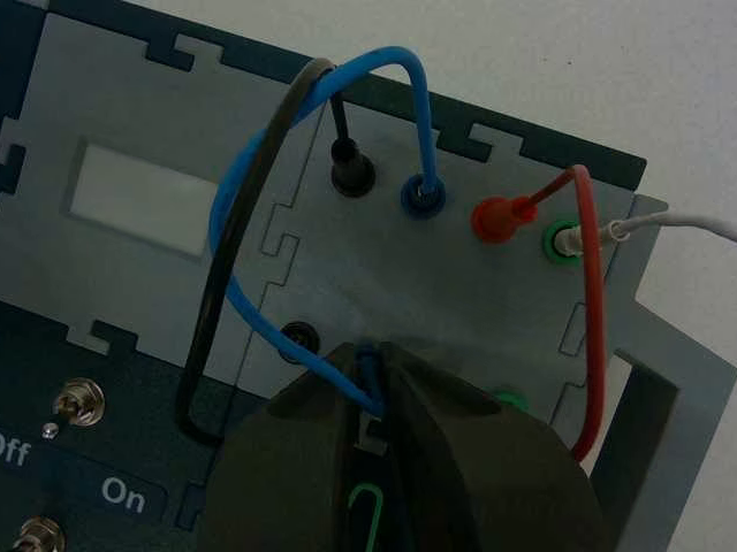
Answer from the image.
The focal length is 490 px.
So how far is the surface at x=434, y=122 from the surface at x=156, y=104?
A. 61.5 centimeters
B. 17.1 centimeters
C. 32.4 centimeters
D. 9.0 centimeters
D. 9.0 centimeters
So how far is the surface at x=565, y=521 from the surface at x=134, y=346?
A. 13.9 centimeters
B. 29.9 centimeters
A. 13.9 centimeters
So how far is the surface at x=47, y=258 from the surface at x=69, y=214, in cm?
1.7 centimeters
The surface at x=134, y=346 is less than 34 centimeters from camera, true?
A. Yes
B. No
A. Yes
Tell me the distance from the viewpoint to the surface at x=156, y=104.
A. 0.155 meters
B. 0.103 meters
A. 0.155 meters
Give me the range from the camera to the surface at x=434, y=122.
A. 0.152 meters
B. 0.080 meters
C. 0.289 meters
A. 0.152 meters
